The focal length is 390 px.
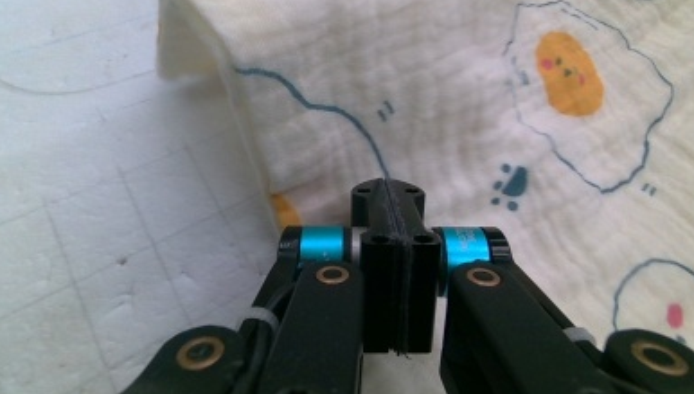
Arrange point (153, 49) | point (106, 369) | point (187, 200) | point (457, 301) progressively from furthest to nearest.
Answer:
1. point (153, 49)
2. point (187, 200)
3. point (106, 369)
4. point (457, 301)

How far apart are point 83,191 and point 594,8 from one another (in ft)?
0.72

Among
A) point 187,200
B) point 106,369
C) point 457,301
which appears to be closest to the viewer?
point 457,301

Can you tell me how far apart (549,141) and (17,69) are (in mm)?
180

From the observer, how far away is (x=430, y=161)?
13.0 centimetres

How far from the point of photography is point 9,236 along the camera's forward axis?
9.9cm

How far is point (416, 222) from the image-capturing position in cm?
8.2

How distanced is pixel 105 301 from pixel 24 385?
0.02m

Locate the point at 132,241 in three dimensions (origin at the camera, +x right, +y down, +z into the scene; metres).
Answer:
(-0.058, 0.012, 0.104)

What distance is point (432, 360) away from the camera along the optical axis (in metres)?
0.09

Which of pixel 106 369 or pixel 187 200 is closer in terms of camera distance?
pixel 106 369

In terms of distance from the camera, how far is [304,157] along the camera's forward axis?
0.10 meters

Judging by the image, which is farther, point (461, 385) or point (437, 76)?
point (437, 76)

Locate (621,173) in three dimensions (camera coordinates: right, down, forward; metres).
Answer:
(0.102, -0.009, 0.144)

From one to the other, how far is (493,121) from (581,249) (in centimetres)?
5.2

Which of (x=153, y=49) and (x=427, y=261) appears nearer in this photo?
(x=427, y=261)

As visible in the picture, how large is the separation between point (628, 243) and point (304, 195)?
11.2 cm

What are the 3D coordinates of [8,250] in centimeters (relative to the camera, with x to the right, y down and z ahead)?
(-8.6, 1.4, 9.8)

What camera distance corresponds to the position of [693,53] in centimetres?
18.3

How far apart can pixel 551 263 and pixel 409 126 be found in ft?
0.20

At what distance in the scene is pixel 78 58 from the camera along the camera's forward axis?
12.5 cm

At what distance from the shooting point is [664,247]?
0.436 ft

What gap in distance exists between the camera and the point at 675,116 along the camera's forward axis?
6.38 inches
